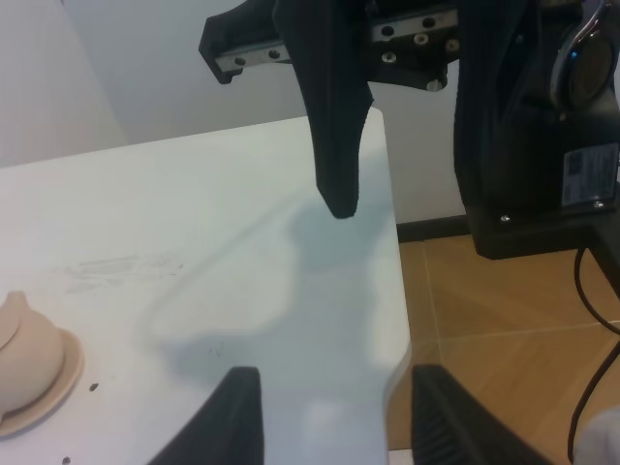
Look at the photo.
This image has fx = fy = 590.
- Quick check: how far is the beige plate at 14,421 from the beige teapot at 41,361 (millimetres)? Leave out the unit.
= 43
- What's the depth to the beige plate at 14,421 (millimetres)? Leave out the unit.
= 408
